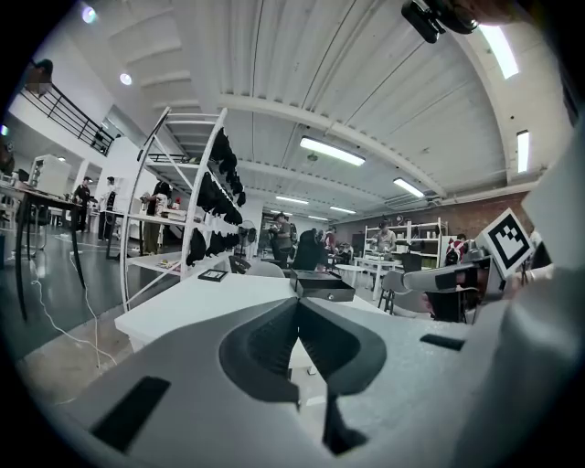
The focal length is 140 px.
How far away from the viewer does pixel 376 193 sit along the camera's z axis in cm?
394.7

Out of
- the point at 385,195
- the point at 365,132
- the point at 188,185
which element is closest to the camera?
the point at 188,185

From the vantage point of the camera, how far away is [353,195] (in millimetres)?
4240

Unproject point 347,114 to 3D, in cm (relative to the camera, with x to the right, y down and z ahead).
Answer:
(79.5, -173.2, 159.9)

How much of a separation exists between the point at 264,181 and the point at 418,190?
426.1 cm

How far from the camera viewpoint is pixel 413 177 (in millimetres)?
2617

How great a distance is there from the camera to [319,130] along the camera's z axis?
1.995 metres

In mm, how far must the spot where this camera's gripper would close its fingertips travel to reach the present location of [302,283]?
541

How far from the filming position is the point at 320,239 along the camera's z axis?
1440mm

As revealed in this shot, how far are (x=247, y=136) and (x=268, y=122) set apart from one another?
59.1cm

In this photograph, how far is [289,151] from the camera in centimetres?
270.8

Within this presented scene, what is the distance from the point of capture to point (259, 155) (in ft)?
9.779

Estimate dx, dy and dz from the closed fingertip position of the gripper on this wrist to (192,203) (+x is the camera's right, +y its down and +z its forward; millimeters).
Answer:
(-671, -239, 665)

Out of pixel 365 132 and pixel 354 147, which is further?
pixel 354 147

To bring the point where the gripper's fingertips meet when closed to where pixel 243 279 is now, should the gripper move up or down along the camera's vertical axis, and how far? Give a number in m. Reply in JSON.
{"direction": "down", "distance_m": 0.197}

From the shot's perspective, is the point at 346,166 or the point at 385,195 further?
the point at 385,195

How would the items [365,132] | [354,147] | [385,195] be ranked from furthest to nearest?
[385,195] > [354,147] > [365,132]

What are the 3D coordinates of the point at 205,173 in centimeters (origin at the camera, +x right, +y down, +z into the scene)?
(-63.3, -41.8, 84.4)

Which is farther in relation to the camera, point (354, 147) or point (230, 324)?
point (354, 147)

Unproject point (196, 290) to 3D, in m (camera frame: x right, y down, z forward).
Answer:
(-0.366, 0.222, 0.436)

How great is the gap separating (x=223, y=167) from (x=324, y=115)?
169.3cm

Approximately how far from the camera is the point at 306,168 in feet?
10.972

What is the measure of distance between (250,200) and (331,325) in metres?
4.926

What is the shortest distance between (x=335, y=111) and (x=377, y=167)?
5.641 feet

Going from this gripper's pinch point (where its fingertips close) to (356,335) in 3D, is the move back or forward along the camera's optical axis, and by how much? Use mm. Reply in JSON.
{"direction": "back", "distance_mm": 61}

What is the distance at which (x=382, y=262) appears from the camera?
2356 millimetres

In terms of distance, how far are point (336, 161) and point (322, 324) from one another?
10.947ft
